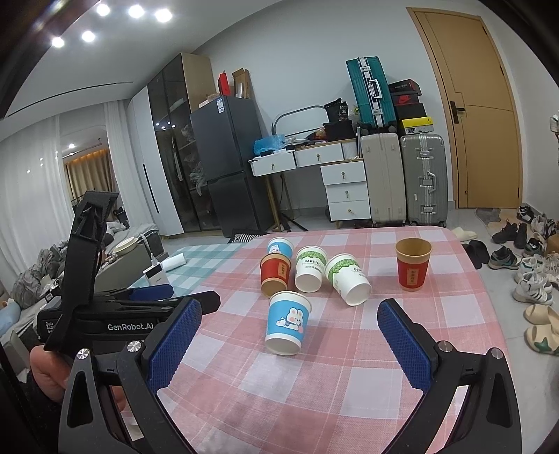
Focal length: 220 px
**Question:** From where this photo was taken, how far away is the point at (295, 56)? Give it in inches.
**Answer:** Approximately 70 inches.

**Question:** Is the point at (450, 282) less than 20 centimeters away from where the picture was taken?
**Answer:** No

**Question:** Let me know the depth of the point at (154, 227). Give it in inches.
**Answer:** The camera is 68 inches from the point at (154, 227).

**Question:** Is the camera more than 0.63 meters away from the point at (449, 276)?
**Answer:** No

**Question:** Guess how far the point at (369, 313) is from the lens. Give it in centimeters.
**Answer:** Roughly 34 centimeters.

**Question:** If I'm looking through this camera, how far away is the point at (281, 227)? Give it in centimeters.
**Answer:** Estimated at 241 centimeters.

